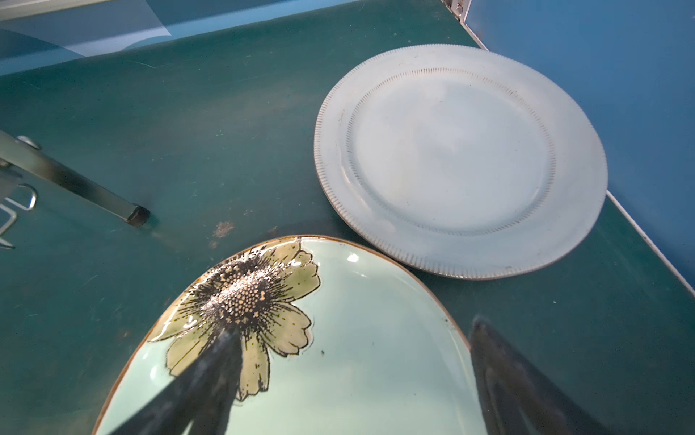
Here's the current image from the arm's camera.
Please report the distance between the fingertips and the plain pale plate located at 459,156. In inches, please. Number only.
6.8
